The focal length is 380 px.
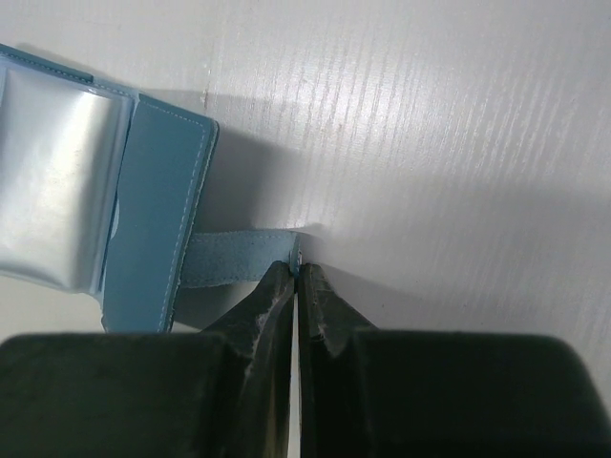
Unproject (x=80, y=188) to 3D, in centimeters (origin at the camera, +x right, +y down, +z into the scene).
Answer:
(-9.5, -1.6, 15.8)

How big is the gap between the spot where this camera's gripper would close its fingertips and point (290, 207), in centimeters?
2.6

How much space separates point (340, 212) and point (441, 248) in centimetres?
3.9

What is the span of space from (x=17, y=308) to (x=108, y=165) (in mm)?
115

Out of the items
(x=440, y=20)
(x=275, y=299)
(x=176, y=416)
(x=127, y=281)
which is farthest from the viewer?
(x=127, y=281)

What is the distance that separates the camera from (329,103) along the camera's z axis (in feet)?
0.46

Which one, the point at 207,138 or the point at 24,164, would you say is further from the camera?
the point at 24,164

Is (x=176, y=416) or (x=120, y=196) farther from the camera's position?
(x=120, y=196)

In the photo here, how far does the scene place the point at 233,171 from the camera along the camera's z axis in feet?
0.51

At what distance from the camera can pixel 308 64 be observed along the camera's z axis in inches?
5.53

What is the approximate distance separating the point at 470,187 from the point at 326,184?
0.167ft

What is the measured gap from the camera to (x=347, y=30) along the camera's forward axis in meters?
0.14

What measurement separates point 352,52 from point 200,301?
120mm

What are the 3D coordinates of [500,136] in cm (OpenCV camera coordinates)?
(6.6, -3.0, 12.4)

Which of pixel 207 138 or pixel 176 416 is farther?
pixel 207 138

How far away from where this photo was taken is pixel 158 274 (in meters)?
0.14

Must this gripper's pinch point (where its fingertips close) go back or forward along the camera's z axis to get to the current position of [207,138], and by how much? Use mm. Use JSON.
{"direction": "back", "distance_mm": 23}

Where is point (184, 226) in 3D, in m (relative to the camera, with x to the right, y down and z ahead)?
(-0.042, 0.000, 0.132)

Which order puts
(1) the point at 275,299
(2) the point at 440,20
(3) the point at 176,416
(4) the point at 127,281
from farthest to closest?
(4) the point at 127,281 → (2) the point at 440,20 → (1) the point at 275,299 → (3) the point at 176,416

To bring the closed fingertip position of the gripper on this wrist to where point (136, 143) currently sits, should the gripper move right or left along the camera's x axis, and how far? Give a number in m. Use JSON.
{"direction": "left", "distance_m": 0.062}

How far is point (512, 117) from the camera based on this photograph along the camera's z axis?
12.3cm

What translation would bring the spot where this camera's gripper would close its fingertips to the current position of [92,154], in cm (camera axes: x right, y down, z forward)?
(-8.5, -4.9, 0.6)

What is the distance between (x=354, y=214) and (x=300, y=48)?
0.216 ft

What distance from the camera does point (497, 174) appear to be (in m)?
0.13

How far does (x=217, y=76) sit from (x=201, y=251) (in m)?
0.07

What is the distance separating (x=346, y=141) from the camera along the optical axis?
0.459ft

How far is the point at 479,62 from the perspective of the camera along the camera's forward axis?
12.4 cm
